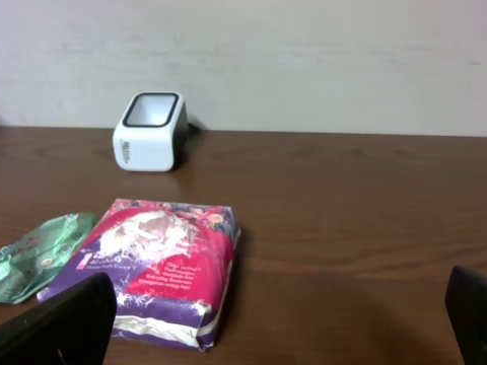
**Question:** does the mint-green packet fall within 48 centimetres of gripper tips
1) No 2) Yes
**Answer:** 2)

